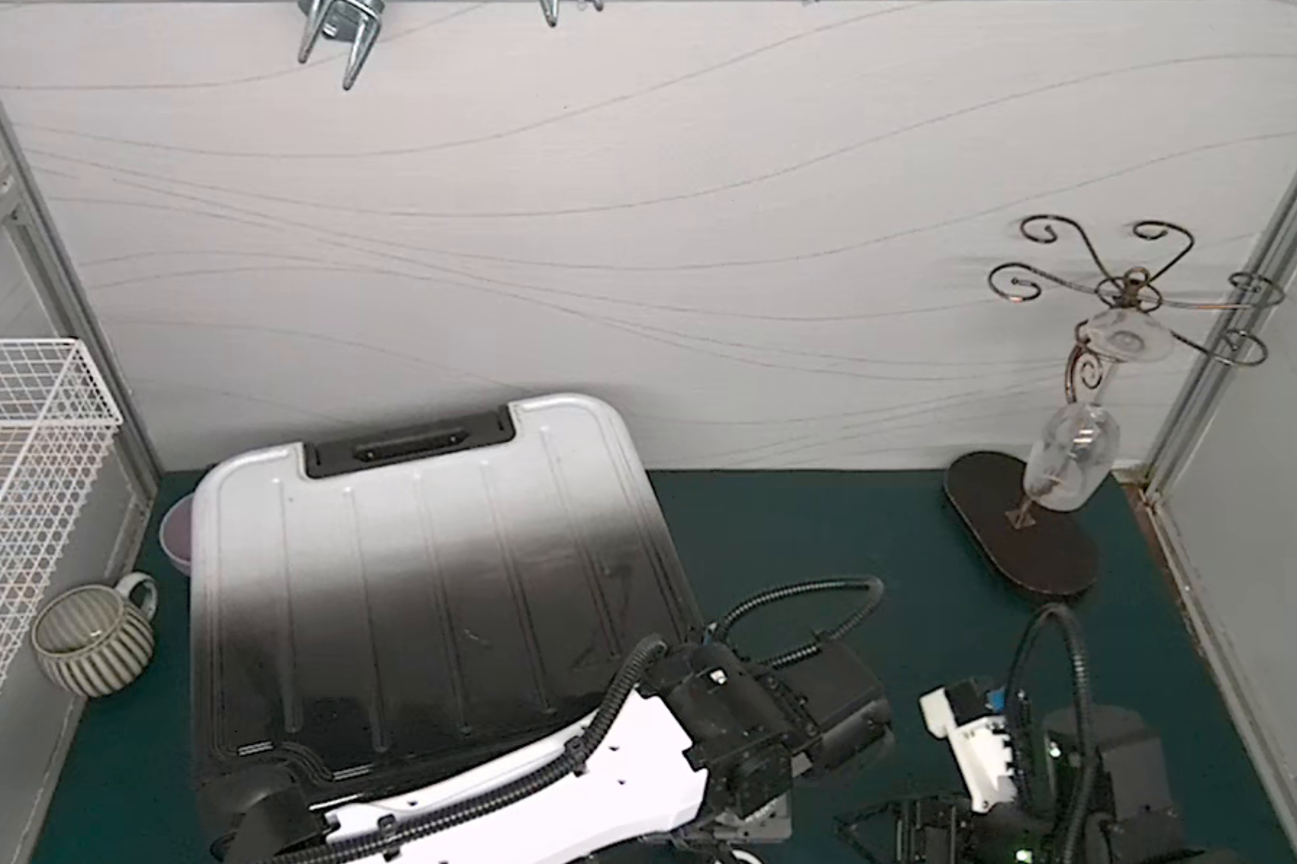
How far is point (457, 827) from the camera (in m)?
0.475
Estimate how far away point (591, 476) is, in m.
0.923
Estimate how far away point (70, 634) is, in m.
1.065
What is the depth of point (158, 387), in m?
1.165
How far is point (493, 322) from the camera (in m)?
1.114
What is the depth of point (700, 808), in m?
0.533
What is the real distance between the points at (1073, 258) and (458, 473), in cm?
61.0
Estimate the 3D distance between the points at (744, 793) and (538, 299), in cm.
69.7
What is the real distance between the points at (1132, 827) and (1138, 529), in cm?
67.2
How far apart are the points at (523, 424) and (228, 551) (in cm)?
27.9
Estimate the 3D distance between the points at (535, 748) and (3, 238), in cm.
81.2
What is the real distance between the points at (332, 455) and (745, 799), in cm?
55.8
